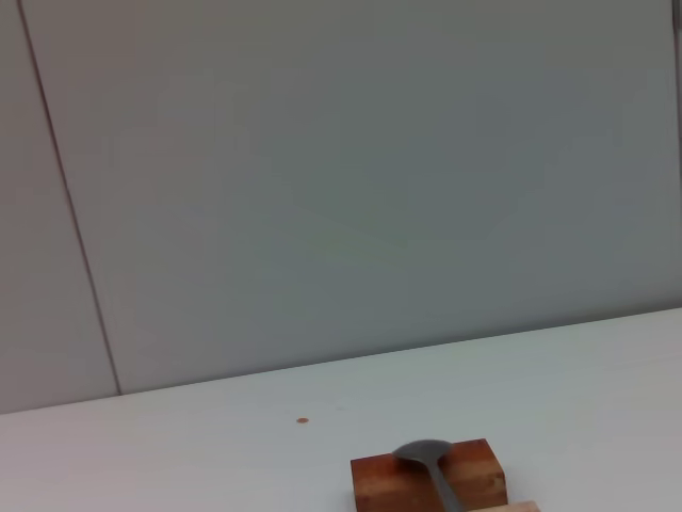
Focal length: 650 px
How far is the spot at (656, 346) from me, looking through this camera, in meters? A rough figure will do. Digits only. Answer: 0.40
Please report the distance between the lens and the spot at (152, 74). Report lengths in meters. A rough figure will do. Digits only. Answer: 0.41
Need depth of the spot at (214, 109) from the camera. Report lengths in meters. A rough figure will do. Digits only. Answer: 0.42
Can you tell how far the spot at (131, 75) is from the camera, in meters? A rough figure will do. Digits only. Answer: 0.41
